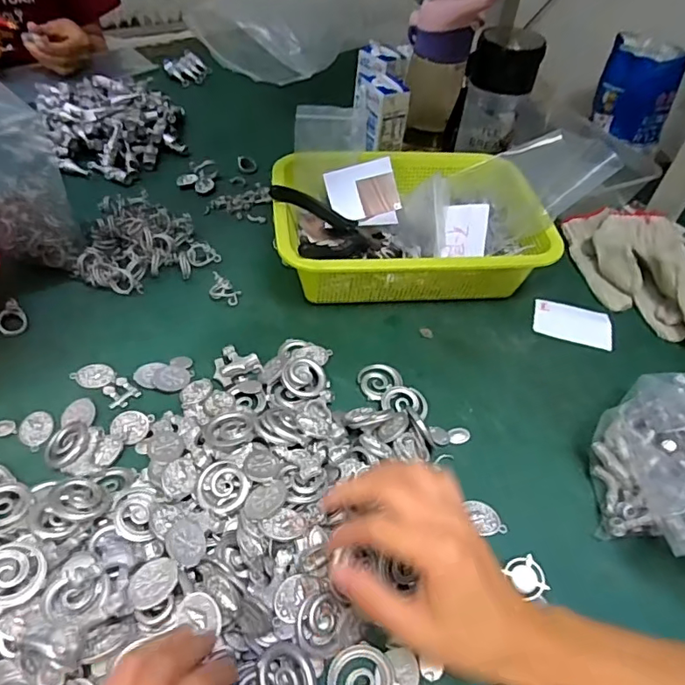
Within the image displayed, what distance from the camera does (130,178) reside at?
65.1 cm

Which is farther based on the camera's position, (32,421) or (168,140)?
(168,140)

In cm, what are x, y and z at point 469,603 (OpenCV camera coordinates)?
(6.3, 13.0, 26.1)

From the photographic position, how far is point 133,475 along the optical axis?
38.8 cm

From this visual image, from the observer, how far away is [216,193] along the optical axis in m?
0.657

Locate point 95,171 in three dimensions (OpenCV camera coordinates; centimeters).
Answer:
(-30.2, -20.8, 65.5)

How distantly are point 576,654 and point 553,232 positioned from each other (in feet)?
1.246

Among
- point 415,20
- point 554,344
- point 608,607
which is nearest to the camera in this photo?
point 608,607

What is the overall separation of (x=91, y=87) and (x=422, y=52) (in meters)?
0.447

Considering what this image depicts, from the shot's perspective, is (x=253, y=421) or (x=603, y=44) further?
(x=603, y=44)

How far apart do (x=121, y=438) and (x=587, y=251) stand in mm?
521

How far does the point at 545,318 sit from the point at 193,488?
0.380m

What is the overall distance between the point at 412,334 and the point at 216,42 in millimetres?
702

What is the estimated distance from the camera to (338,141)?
0.576 m

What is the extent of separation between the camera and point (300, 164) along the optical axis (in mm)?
574

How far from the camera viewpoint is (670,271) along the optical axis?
0.549 metres

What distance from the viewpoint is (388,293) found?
0.533 meters

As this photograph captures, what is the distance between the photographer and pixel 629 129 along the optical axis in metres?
2.009

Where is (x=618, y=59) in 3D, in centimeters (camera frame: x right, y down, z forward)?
(96.5, -98.4, 196.1)

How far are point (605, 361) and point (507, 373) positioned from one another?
0.331 feet

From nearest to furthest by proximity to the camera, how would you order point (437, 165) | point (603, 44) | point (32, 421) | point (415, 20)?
point (32, 421) < point (437, 165) < point (415, 20) < point (603, 44)

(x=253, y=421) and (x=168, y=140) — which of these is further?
(x=168, y=140)

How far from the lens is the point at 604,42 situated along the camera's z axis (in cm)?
218.1
